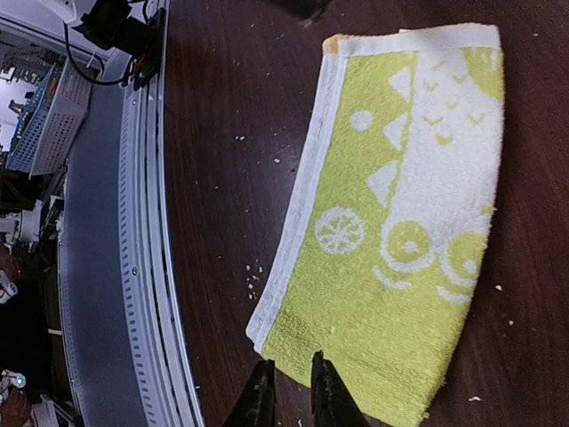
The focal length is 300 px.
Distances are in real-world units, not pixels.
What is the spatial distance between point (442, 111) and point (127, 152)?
42.6cm

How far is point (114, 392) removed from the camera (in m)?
0.360

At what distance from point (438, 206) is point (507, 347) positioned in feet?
0.296

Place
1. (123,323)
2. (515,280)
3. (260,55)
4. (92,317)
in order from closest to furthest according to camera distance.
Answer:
(515,280)
(260,55)
(123,323)
(92,317)

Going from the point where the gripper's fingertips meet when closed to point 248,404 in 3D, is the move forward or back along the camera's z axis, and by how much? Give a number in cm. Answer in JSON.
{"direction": "back", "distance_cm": 2.7}

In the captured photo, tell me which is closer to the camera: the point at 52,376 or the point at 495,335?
the point at 495,335

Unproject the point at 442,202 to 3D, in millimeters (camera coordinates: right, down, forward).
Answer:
(81, -5, 146)

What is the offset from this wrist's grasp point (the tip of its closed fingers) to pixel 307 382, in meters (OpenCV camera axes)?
(0.010, 0.055, 0.081)

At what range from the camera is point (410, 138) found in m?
0.164

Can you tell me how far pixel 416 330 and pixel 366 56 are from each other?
177 mm

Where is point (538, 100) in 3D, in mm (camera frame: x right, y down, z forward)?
(150, -66, 129)

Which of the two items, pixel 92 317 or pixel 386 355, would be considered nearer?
pixel 386 355

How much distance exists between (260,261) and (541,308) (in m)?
0.196

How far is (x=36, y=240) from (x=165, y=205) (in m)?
0.811

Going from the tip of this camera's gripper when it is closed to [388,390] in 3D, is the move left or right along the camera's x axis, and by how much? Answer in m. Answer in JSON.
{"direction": "right", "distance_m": 0.053}

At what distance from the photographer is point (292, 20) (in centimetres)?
25.7

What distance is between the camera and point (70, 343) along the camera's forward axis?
513mm

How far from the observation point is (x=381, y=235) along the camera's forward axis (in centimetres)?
16.9

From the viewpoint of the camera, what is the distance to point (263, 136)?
0.825 ft

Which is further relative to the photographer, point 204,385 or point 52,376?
point 52,376

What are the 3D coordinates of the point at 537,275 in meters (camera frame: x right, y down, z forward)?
(0.134, 0.034, 0.122)

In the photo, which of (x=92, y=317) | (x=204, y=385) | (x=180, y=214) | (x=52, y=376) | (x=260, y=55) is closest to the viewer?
(x=204, y=385)

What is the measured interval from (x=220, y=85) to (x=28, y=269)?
0.925 m

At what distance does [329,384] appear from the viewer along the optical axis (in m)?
0.073

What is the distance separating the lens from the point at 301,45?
9.58 inches

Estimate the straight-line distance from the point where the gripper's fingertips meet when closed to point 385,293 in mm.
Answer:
87

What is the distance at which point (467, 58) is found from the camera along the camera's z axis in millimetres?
139
